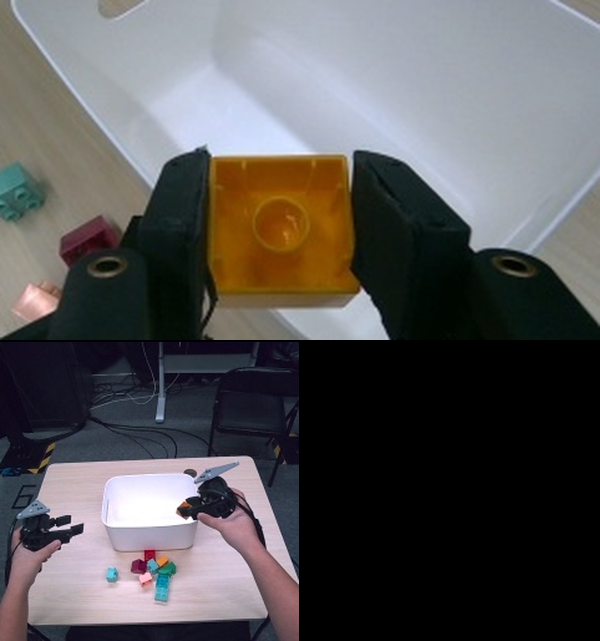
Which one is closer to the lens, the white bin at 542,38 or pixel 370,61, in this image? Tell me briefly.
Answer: Closer: the white bin at 542,38
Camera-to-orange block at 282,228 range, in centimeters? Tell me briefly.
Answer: About 9.6 centimetres.
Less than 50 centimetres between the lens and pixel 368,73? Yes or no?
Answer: Yes
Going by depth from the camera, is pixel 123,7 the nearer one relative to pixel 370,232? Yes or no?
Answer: No
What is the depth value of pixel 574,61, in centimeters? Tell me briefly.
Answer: Somewhere near 22.3 centimetres.
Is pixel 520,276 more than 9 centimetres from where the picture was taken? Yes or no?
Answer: No
